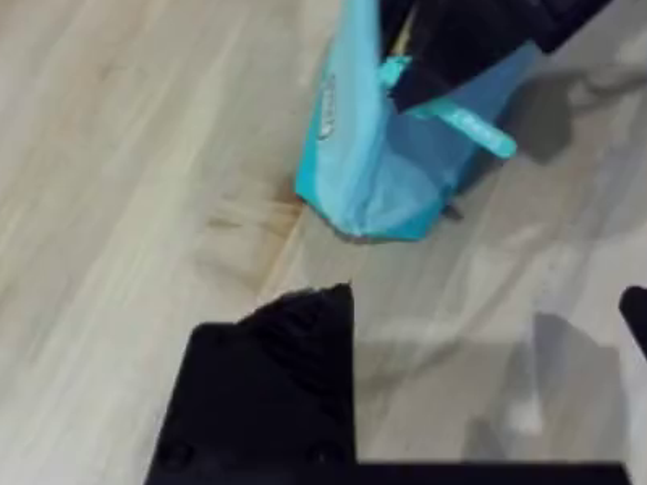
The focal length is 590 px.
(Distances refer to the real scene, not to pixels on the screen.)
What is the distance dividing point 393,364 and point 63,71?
261mm

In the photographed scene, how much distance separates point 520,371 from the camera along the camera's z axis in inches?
12.08

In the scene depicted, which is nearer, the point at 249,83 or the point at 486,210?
the point at 486,210

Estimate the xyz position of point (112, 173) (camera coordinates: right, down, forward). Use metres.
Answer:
(-0.121, -0.039, 0.349)

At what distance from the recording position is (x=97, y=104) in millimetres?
359

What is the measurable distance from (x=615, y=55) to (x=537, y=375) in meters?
0.196

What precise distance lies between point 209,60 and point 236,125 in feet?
0.150

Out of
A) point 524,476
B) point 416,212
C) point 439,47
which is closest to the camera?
point 524,476

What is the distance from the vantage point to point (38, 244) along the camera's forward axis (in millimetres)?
342

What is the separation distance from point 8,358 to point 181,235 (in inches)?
4.45

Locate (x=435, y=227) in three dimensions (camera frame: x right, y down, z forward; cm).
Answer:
(6.4, -0.9, 32.8)

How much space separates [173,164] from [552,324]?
23.1cm

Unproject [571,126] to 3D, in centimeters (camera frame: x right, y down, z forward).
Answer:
(14.5, -6.7, 33.7)

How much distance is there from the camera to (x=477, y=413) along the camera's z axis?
0.995 ft

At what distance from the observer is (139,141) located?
13.86 inches

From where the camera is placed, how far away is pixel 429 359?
0.311 m

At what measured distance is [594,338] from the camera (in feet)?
1.010

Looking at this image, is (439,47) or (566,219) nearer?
(439,47)

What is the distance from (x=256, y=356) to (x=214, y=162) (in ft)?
0.711

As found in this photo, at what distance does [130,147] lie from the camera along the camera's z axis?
0.352 meters

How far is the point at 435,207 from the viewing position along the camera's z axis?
31.0 centimetres

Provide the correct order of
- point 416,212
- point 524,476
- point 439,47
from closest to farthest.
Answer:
1. point 524,476
2. point 439,47
3. point 416,212

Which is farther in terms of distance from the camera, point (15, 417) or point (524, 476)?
point (15, 417)
